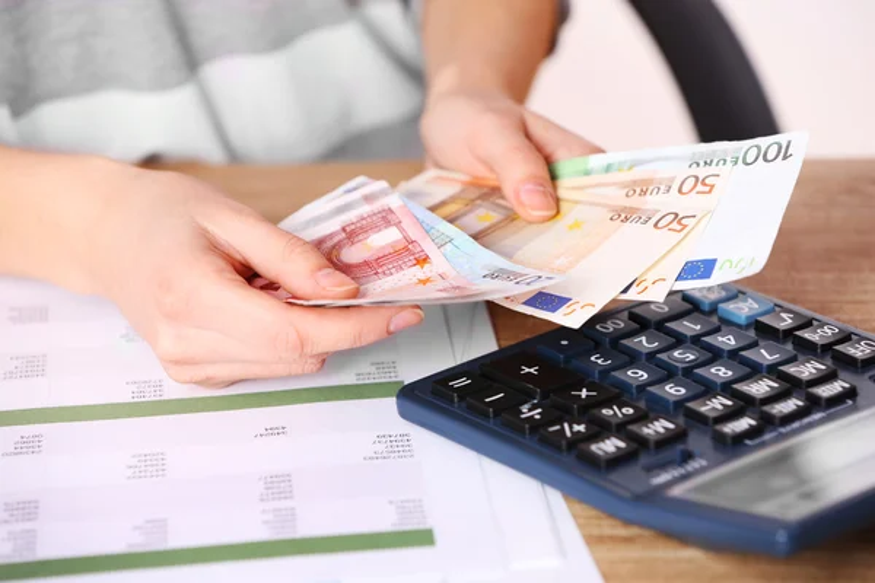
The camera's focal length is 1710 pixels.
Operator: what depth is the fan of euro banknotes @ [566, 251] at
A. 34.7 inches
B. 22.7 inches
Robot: B. 22.7 inches
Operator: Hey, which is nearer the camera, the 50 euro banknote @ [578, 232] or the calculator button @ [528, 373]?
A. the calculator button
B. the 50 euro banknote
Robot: A. the calculator button
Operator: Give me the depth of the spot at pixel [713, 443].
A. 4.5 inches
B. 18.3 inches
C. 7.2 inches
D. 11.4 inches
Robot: B. 18.3 inches
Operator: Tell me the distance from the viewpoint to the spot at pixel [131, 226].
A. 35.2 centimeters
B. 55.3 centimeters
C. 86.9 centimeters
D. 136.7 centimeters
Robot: B. 55.3 centimeters
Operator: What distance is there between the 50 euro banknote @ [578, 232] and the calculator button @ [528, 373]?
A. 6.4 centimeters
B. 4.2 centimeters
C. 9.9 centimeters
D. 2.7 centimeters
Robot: C. 9.9 centimeters
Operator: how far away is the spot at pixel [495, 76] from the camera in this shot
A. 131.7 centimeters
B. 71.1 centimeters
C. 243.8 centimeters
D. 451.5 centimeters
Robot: B. 71.1 centimeters
